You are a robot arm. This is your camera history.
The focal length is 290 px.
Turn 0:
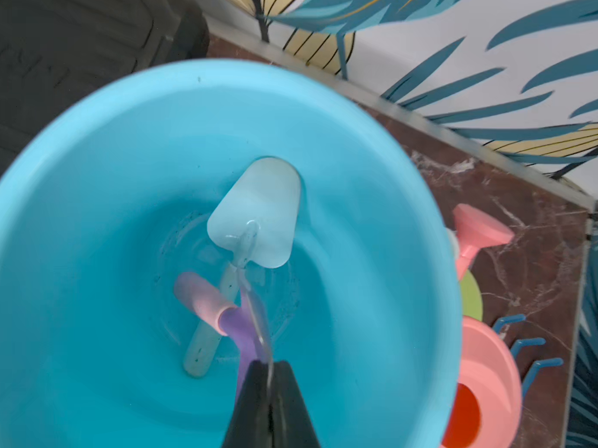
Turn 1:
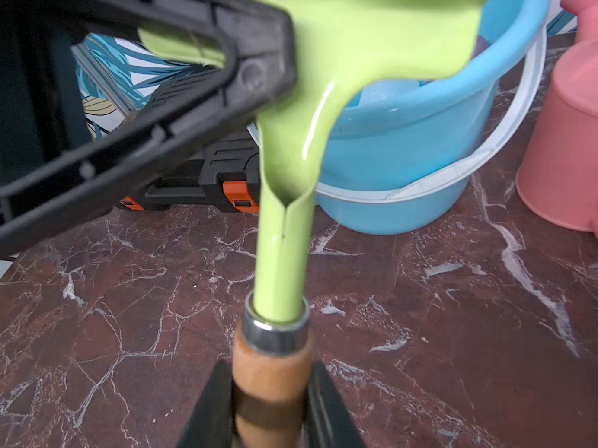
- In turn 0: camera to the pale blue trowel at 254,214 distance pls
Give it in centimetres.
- I'd estimate 22.7 cm.
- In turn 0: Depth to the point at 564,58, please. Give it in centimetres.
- Maybe 28.9 cm.
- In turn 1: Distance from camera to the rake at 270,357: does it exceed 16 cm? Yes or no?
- No.
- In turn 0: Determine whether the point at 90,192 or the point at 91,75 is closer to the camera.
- That's the point at 90,192.
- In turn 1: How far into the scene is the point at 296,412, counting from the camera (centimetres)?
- The camera is 7.8 cm from the point at 296,412.
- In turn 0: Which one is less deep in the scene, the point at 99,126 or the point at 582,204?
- That's the point at 99,126.
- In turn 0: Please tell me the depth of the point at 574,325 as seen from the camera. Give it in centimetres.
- Roughly 40.7 cm.
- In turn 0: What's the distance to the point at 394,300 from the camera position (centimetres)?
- Close to 17.6 cm.
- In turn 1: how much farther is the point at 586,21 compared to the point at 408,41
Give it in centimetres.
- Close to 20.9 cm.
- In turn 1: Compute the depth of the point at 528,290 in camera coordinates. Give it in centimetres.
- Its depth is about 27.4 cm.
